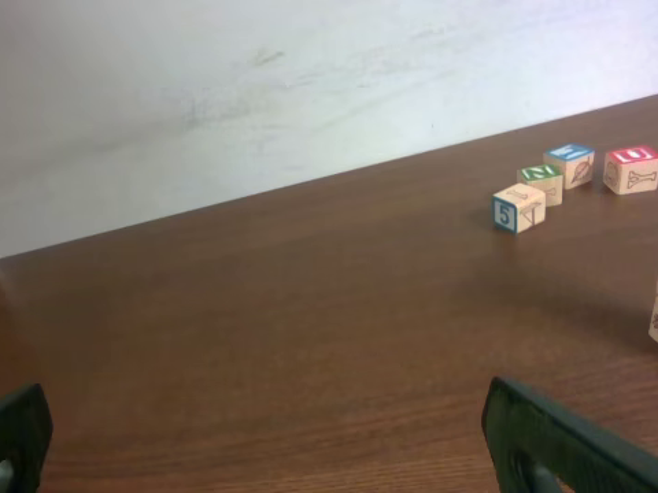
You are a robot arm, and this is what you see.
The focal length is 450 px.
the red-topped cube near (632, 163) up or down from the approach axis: down
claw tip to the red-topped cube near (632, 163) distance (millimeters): 435
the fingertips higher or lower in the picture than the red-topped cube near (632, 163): lower
